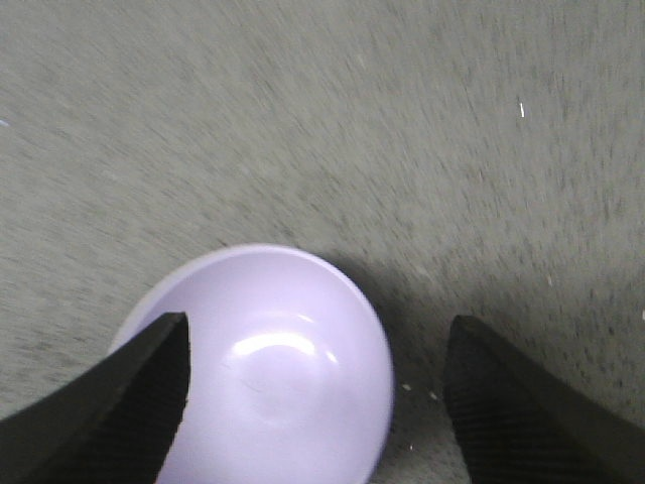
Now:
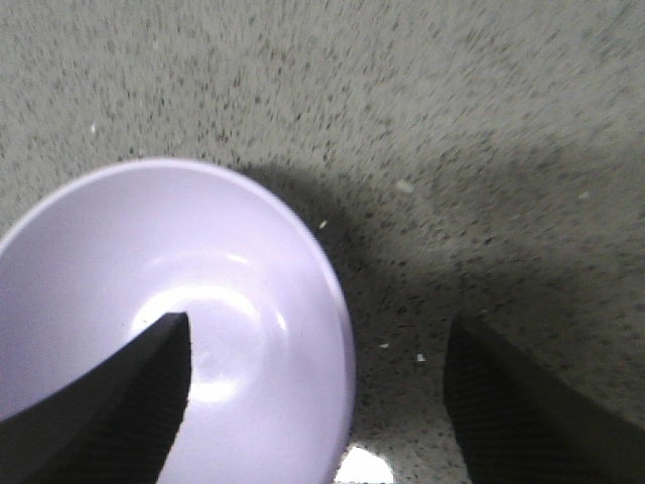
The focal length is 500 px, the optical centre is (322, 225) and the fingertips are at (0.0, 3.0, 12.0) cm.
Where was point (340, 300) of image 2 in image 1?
[385, 347]
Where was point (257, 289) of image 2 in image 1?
[318, 341]
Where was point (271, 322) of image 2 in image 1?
[327, 367]
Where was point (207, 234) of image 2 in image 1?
[284, 299]
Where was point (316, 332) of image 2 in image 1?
[363, 374]
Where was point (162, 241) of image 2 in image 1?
[251, 304]
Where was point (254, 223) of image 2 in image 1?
[320, 291]
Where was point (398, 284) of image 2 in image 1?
[418, 343]
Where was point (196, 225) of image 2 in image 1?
[276, 293]
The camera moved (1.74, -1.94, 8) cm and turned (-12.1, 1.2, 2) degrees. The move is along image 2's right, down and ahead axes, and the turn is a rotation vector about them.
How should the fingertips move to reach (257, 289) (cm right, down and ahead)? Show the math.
Match in image 1: (318, 341)
Lens distortion: small
Without the rotation = (318, 341) rotated by (12.1, -1.2, -2) degrees = (310, 234)
Disparity in y = 234 − 289 = -55 px
Pixels from centre = 234 − 225 = 9 px
Depth = (focal length × move down − pixels from centre × move ahead) ÷ disparity = (500 × (-1.94) − 9 × 8) ÷ (-55) = (-970 − 72) ÷ (-55) = -1042 ÷ (-55) = 18.9 cm
Right of the camera = (x − centre x) × depth ÷ focal length = (257 − 322) × 18.9 ÷ 500 = -2.5 cm
Down from the camera = (y − centre y) × depth ÷ focal length = (289 − 225) × 18.9 ÷ 500 = 2.4 cm
From the fingertips = (right, down, depth) − fingertips = (-2.5, 2.4, 18.9) − (0.0, 3.0, 12.0) = (-2.5, -0.6, 6.9) cm
Between the fingers? no
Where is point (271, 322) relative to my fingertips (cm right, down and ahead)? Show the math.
Match in image 1: (327, 367)
Lens distortion: small
Without the rotation = (327, 367) rotated by (12.1, -1.2, -2) degrees = (319, 258)
Disparity in y = 258 − 322 = -64 px
Pixels from centre = 258 − 225 = 33 px
Depth = (focal length × move down − pixels from centre × move ahead) ÷ disparity = (500 × (-1.94) − 33 × 8) ÷ (-64) = (-970 − 264) ÷ (-64) = -1234 ÷ (-64) = 19.3 cm
Right of the camera = (x − centre x) × depth ÷ focal length = (271 − 322) × 19.3 ÷ 500 = -2.0 cm
Down from the camera = (y − centre y) × depth ÷ focal length = (322 − 225) × 19.3 ÷ 500 = 3.7 cm
From the fingertips = (right, down, depth) − fingertips = (-2.0, 3.7, 19.3) − (0.0, 3.0, 12.0) = (-2.0, 0.7, 7.3) cm
Between the fingers? no
